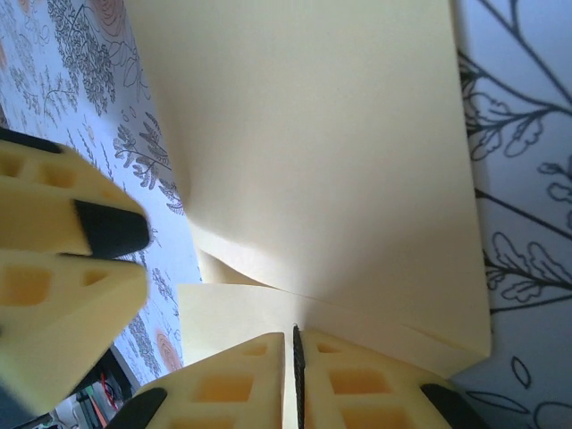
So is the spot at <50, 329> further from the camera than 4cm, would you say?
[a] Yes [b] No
[a]
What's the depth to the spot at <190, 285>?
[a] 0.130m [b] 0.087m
[a]
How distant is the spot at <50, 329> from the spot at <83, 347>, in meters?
0.014m
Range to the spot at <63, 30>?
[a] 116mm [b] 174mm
[b]
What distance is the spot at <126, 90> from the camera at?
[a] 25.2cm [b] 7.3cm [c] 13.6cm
[c]
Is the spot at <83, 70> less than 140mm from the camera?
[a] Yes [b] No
[b]
